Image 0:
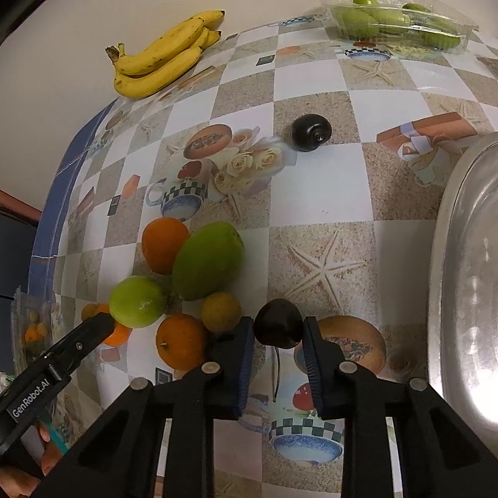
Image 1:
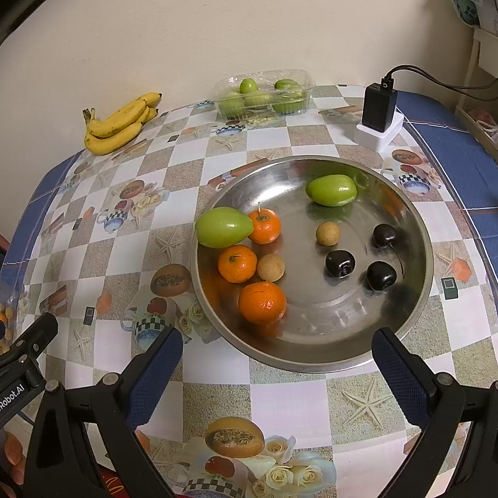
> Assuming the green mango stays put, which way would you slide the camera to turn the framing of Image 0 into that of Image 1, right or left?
Left
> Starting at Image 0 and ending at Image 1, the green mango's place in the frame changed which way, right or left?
Right
